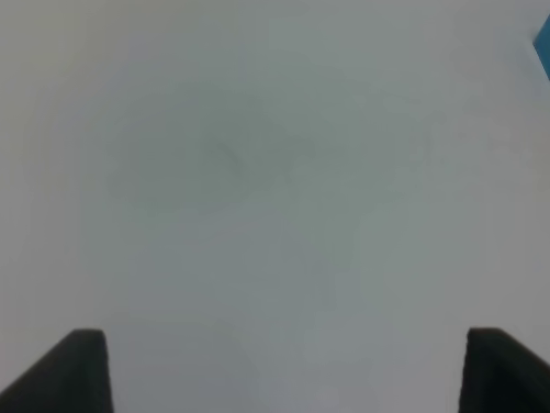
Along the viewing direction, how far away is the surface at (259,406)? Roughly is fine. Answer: Measured from the camera, the surface at (259,406) is 14 inches away.
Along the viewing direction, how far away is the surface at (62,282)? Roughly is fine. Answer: Measured from the camera, the surface at (62,282) is 15 inches away.
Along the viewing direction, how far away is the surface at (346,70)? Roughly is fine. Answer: Measured from the camera, the surface at (346,70) is 19 inches away.
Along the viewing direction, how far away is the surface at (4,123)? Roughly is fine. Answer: Measured from the camera, the surface at (4,123) is 17 inches away.
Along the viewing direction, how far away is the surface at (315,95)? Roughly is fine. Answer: Measured from the camera, the surface at (315,95) is 18 inches away.
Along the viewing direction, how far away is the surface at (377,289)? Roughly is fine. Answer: Measured from the camera, the surface at (377,289) is 15 inches away.
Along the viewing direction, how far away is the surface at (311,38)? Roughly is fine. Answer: The distance from the camera to the surface at (311,38) is 19 inches.
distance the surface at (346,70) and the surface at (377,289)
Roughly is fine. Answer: The segment joining the surface at (346,70) and the surface at (377,289) has a length of 7 inches.
